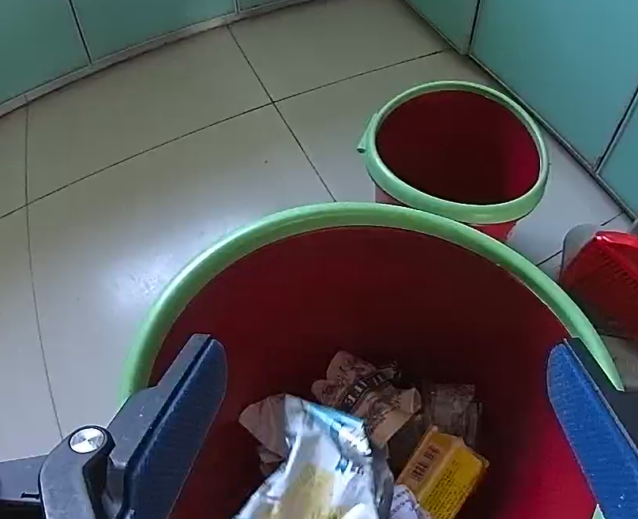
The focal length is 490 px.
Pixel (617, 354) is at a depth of 67 centimeters.
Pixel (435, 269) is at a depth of 28 centimeters.
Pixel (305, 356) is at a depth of 37 centimeters.
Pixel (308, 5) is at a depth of 123 centimeters.
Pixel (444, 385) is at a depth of 37 centimeters.
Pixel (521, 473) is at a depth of 29 centimeters.
